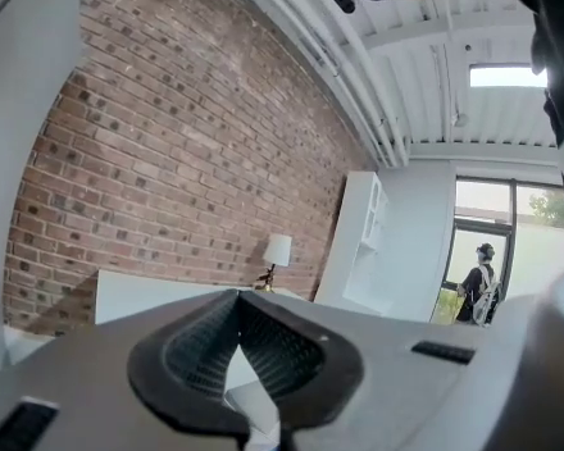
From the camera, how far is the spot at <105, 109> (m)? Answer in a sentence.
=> The depth of the spot at <105, 109> is 0.458 meters.
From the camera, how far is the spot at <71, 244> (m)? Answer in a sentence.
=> The depth of the spot at <71, 244> is 0.476 meters.
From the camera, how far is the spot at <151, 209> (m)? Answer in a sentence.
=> The depth of the spot at <151, 209> is 0.711 meters.
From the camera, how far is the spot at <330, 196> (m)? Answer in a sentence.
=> The depth of the spot at <330, 196> is 1.897 meters.
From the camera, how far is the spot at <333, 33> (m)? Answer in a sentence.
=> The depth of the spot at <333, 33> is 1.246 meters.
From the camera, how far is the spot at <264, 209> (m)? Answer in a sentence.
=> The depth of the spot at <264, 209> is 1.242 meters.
